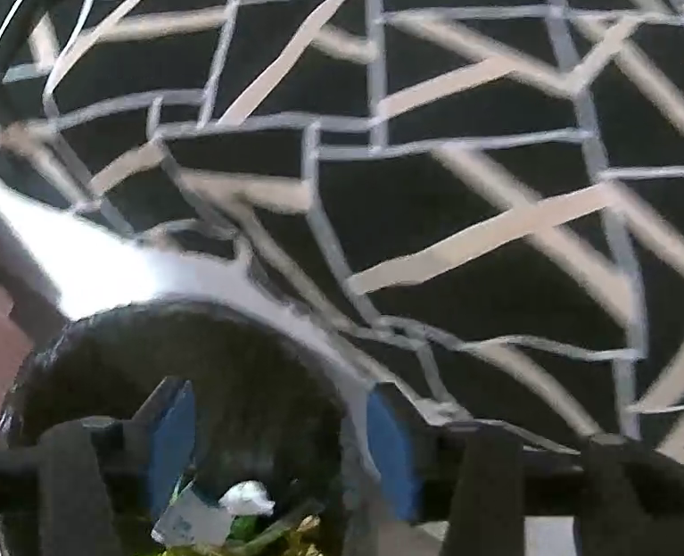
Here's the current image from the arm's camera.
The range from the camera to pixel (455, 339) is 24.6 centimetres.
The actual distance between pixel (455, 339) and pixel (361, 355) is close to 7.5 centimetres.
Of pixel (15, 196) and pixel (93, 121), the one nearer the lens is pixel (93, 121).
